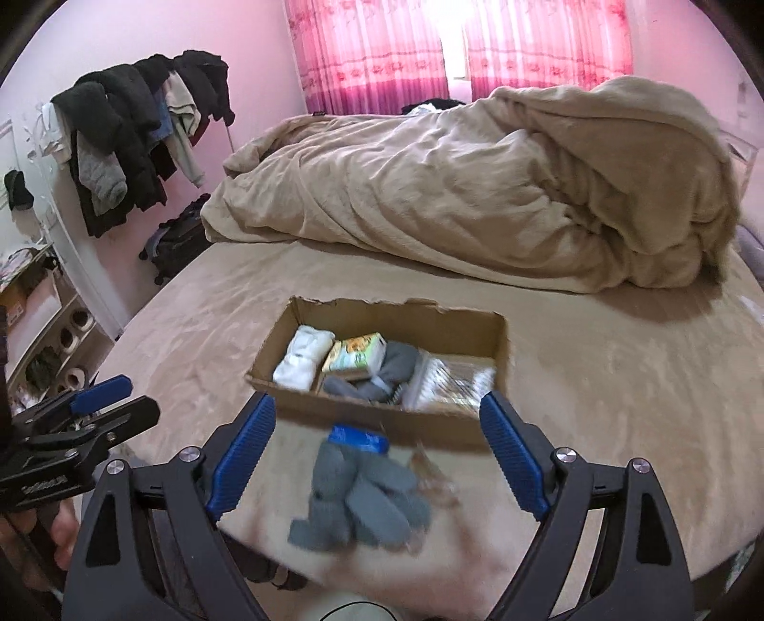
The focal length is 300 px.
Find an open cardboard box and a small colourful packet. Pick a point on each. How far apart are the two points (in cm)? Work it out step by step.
Open cardboard box: at (382, 313), depth ≈ 32.9 cm
Small colourful packet: at (355, 358), depth ≈ 30.1 cm
Gap in the image plane ≈ 5.4 cm
Depth gap = 32.9 - 30.1 = 2.8 cm
Straight-line distance = √(gap in the image plane² + depth gap²) = √(5.4² + 2.8²) = 6.1 cm
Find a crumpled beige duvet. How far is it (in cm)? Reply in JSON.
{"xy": [502, 190], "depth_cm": 36.2}
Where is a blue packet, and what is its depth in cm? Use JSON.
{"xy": [358, 439], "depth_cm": 25.5}
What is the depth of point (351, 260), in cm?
52.5
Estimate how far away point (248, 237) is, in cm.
65.4
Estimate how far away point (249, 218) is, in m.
0.621
